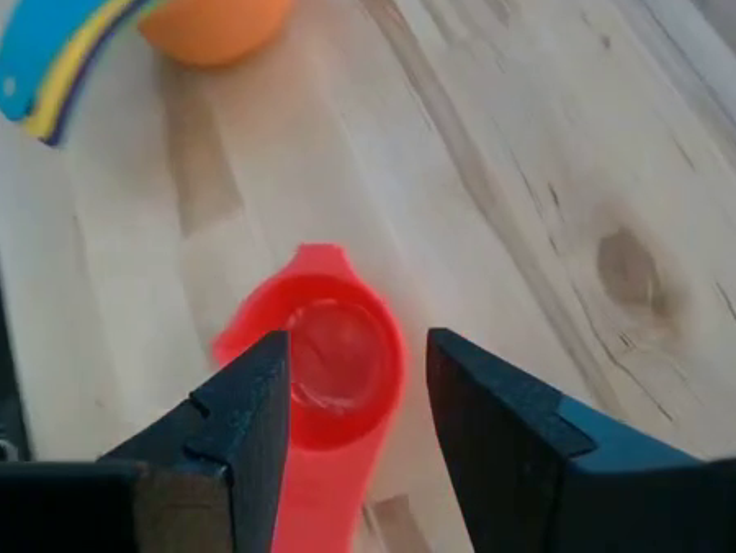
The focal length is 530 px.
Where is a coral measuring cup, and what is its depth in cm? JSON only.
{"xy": [329, 365], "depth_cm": 18.7}
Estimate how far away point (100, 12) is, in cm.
19.2
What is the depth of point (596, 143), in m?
0.19
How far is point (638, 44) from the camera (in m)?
0.19
